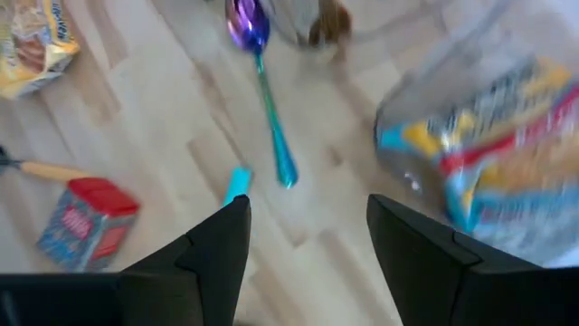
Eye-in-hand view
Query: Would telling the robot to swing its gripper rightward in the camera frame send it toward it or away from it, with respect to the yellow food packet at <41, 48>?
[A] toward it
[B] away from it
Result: B
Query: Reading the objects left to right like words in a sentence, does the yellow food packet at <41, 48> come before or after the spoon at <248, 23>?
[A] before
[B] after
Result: A
